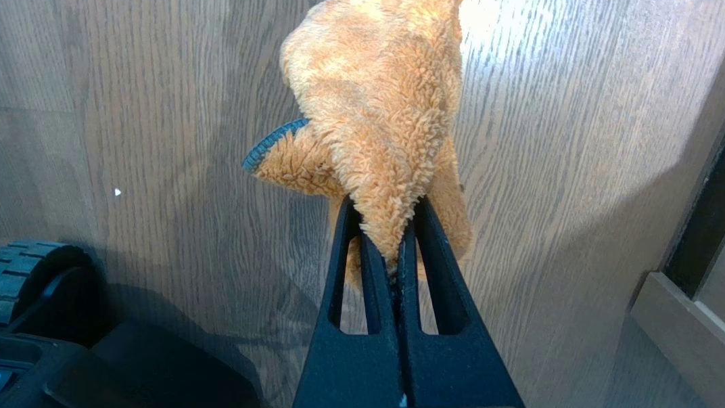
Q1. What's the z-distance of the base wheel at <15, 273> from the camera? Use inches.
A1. Maybe 15.2 in.

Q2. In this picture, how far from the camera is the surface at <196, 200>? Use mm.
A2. It's about 461 mm away.

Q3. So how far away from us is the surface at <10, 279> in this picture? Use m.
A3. Estimated at 0.382 m.

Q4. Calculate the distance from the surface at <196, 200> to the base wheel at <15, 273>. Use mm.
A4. My estimate is 176 mm.

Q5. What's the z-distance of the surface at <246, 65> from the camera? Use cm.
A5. Somewhere near 40.8 cm.

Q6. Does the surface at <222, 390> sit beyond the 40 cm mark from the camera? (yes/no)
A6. Yes

